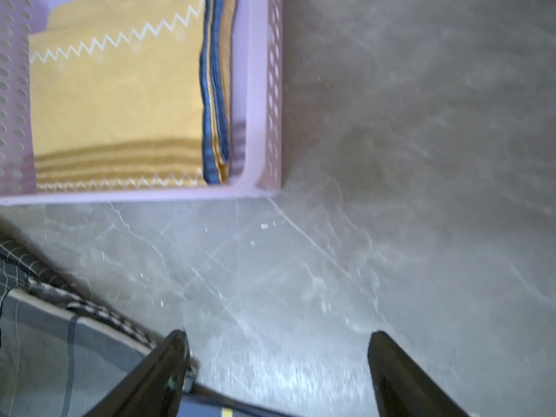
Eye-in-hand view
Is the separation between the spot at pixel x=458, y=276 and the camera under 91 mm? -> No
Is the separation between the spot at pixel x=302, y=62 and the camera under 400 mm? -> Yes
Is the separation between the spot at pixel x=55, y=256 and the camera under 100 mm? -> No
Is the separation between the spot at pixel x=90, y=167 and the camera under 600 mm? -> Yes
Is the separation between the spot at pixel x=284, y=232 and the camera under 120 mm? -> No
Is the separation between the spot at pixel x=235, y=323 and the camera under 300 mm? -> Yes
